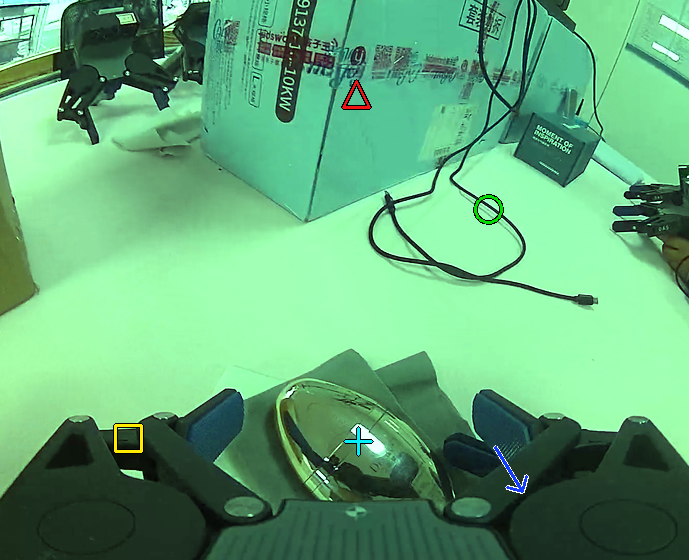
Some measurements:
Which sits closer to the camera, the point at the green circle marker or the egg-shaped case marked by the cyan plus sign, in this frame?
The egg-shaped case marked by the cyan plus sign

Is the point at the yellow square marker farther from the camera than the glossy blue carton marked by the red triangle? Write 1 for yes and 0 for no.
0

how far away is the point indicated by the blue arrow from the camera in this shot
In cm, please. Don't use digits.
Six centimetres

